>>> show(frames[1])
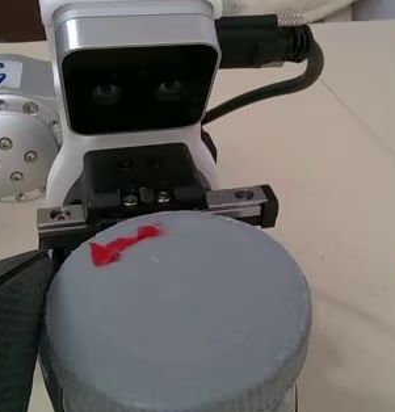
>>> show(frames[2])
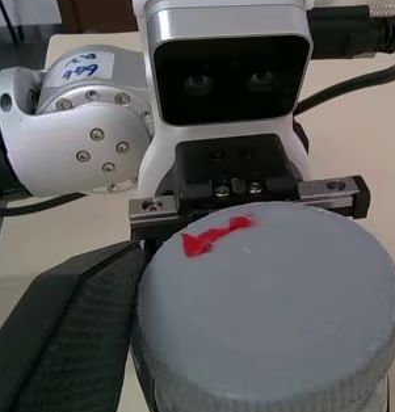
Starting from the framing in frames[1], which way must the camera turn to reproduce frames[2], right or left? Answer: Left.
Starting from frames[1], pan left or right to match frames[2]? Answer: Left.
